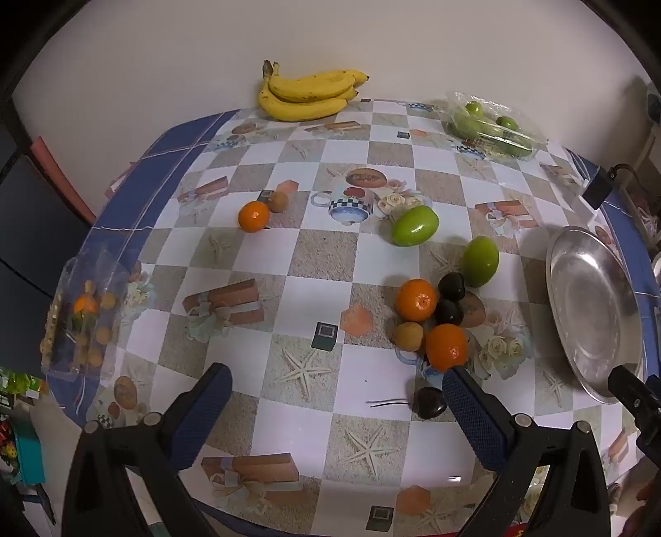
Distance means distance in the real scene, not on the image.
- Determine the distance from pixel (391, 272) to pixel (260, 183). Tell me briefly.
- The 3D distance between pixel (391, 272) and pixel (260, 183) comes to 22.2 cm.
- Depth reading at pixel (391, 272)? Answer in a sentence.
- The estimated depth of pixel (391, 272) from the camera is 25.2 cm.
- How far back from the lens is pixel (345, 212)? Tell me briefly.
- The depth of pixel (345, 212) is 28.9 cm.
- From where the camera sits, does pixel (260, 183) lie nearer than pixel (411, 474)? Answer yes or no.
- No.
